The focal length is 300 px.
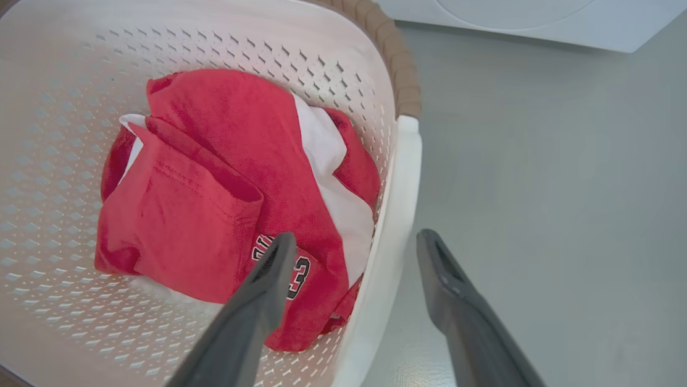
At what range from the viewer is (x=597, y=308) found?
223mm

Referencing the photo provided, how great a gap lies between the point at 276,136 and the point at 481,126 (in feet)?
0.584

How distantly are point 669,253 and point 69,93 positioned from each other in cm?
45.4

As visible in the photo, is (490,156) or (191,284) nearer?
(191,284)

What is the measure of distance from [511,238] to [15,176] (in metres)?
0.366

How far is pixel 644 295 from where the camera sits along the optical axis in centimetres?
21.7

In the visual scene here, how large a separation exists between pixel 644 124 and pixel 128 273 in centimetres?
41.4

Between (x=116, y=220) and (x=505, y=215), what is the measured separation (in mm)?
288

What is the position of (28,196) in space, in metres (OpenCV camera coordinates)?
(-0.221, 0.002, 0.206)

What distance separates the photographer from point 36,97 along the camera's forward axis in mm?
191

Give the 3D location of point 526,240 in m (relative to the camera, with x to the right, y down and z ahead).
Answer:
(0.148, 0.038, 0.240)

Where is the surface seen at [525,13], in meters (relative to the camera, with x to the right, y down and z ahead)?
(0.110, -0.108, 0.174)

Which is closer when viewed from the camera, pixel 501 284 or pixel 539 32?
pixel 539 32

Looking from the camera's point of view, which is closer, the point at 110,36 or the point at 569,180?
the point at 110,36

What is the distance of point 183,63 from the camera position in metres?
0.195

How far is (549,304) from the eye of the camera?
0.758ft

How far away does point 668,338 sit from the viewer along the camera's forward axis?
8.24 inches

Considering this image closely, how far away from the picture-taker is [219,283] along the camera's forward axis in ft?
0.600

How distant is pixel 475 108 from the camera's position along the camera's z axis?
256 mm

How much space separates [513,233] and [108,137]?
0.333 m

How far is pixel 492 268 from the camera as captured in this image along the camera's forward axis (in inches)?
9.58
